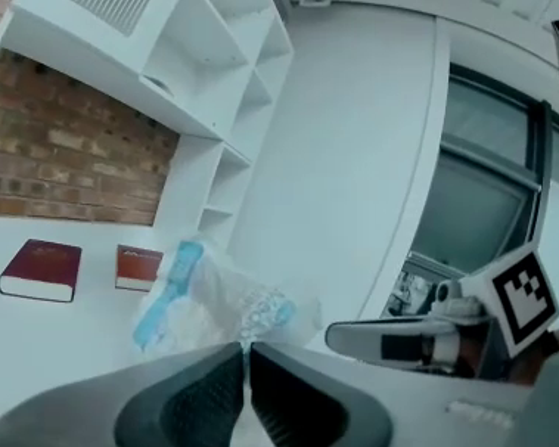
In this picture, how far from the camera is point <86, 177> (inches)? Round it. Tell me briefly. The camera's distance to point <86, 177> comes out to 23 inches.
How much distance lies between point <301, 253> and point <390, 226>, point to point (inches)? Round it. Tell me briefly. The distance from point <301, 253> to point <390, 226> is 19 inches.
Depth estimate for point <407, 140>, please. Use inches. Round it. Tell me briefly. The camera is separated from point <407, 140> by 44 inches.
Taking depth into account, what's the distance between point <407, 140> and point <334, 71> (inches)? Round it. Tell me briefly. The straight-line distance between point <407, 140> and point <334, 71> is 24 inches.
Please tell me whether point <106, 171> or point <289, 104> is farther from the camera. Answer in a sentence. When point <106, 171> and point <289, 104> are compared by camera distance, the farther is point <289, 104>.
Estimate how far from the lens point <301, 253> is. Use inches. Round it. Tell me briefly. Point <301, 253> lies at roughly 48 inches from the camera.
